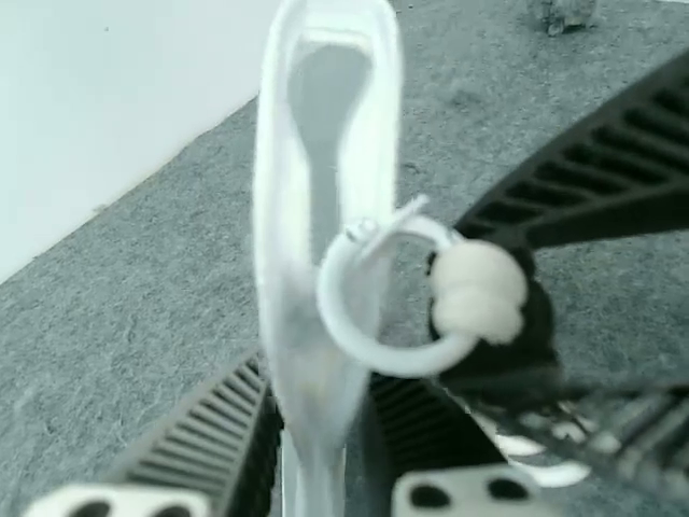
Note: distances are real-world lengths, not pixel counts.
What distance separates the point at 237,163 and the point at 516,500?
0.397 m

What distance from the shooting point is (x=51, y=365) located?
1.098 feet

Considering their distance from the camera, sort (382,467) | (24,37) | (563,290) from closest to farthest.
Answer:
(382,467)
(563,290)
(24,37)

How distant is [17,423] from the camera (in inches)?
12.24

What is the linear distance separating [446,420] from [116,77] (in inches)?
17.22

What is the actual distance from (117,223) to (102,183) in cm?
5.5

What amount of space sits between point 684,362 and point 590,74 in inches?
9.60

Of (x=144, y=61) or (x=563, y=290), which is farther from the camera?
(x=144, y=61)

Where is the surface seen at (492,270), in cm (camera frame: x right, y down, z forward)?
(2.7, 0.2, 8.9)

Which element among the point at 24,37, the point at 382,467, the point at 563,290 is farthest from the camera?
the point at 24,37

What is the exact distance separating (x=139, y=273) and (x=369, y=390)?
313 millimetres

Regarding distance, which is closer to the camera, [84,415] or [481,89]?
[84,415]

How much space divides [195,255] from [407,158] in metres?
0.177

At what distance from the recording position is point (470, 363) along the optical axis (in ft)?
0.297

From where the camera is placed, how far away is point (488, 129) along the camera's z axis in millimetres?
369

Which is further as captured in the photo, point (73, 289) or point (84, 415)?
point (73, 289)

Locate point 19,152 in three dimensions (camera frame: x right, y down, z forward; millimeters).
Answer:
(-262, -89, 393)

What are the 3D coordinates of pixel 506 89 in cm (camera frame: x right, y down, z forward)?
(13.0, -13.9, 39.4)

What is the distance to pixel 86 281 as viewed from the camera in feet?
1.247

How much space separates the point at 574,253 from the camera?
0.285m

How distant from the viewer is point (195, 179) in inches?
16.98

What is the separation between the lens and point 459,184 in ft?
1.121

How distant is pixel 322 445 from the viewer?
4.11 inches
